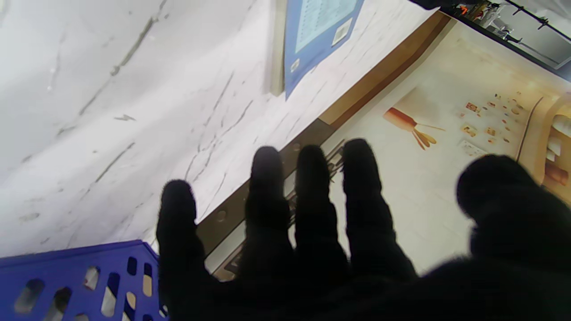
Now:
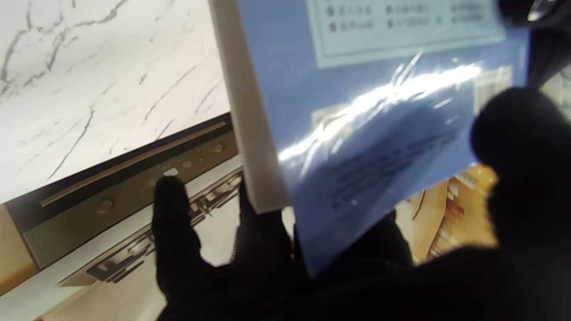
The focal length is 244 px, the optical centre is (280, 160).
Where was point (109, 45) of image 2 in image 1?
[232, 123]
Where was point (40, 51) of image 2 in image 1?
[197, 149]
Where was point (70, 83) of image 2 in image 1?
[210, 156]
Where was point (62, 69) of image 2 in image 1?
[207, 151]
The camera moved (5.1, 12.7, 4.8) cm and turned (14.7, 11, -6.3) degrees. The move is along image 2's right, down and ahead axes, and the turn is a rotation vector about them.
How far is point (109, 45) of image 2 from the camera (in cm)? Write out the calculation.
Same point in image 1: (232, 123)
Lens distortion: small
Without the rotation = (232, 123) rotated by (-14.7, -11, 6.3) degrees = (182, 178)
Parallax in y = 178 - 45 = 133 px
Pixels from centre = 178 - 160 = 18 px
Depth = (focal length · move down - pixels from centre · move ahead) / parallax = (244 · 12.7 - 18 · 4.8) / 133 = (3098.8 - 86.4) / 133 = 3012.4 / 133 = 22.6 cm
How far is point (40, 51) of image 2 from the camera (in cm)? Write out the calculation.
Same point in image 1: (197, 149)
Lens distortion: small
Without the rotation = (197, 149) rotated by (-14.7, -11, 6.3) degrees = (136, 201)
Parallax in y = 201 - 51 = 150 px
Pixels from centre = 201 - 160 = 41 px
Depth = (focal length · move down - pixels from centre · move ahead) / parallax = (244 · 12.7 - 41 · 4.8) / 150 = (3098.8 - 196.8) / 150 = 2902 / 150 = 19.3 cm
